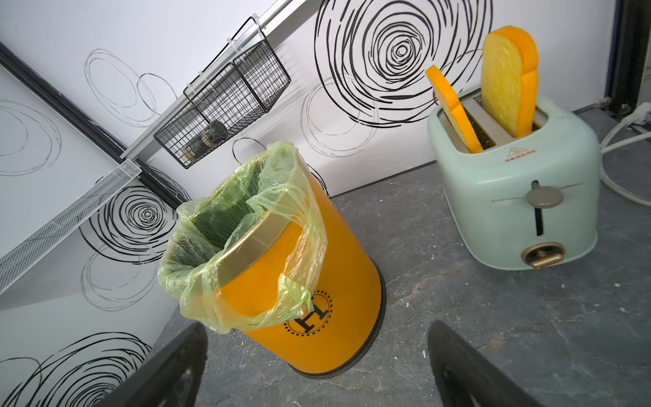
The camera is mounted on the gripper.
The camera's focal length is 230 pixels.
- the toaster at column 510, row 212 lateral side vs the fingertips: Right.
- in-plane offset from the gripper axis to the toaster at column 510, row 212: Right: 0.206 m, then down: 0.030 m.
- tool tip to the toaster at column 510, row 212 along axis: 0.154 m.
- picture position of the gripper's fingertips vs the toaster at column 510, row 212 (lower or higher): Lower.
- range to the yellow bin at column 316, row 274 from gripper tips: 0.147 m.
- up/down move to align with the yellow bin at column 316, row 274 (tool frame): Down: 0.083 m.
